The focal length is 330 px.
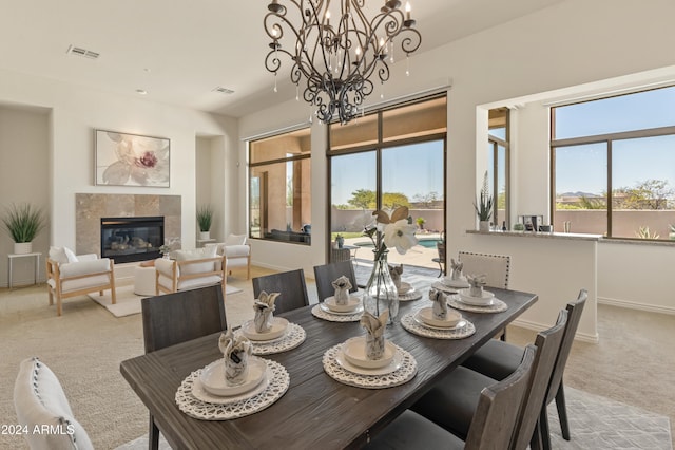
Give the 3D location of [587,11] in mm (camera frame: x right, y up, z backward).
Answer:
(2402, 2048, -3156)

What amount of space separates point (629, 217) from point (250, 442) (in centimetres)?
573

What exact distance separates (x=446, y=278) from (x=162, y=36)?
4254mm

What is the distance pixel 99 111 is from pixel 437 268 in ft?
21.1

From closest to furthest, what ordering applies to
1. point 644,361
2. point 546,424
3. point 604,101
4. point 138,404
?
point 546,424
point 138,404
point 644,361
point 604,101

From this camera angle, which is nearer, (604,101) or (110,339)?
(110,339)

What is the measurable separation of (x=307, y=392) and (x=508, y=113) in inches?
216

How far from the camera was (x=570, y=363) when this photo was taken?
2814 mm

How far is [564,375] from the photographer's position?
103 inches

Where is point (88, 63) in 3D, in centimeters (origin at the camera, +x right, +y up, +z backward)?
(-362, 233, -477)

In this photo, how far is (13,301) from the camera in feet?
15.3

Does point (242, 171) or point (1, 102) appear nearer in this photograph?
point (1, 102)

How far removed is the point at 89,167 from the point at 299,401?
6605 millimetres

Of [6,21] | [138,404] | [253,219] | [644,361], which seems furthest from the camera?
[253,219]

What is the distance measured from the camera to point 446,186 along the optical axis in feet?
13.8

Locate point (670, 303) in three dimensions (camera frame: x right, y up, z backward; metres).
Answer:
(4.12, -0.97, -4.07)

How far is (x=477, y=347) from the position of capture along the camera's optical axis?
1.51 m

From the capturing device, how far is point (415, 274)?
5656 millimetres

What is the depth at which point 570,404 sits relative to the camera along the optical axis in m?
2.26

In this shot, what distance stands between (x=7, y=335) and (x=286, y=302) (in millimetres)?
3417

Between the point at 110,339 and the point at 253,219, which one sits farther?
the point at 253,219

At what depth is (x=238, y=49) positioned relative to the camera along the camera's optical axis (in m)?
4.32

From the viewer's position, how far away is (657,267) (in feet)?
13.7
